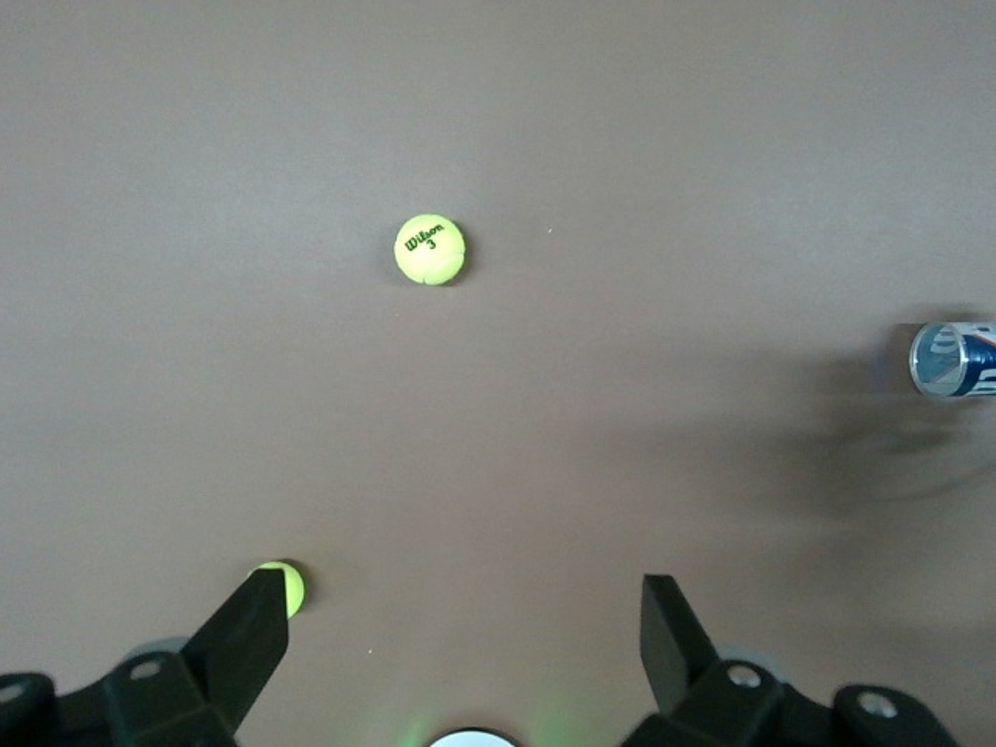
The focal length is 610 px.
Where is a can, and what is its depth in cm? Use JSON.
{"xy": [953, 354], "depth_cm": 58.7}
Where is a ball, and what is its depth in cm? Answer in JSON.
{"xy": [430, 248], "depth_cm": 57.4}
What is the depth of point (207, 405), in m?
0.67
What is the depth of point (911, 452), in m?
0.66
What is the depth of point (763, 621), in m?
0.70
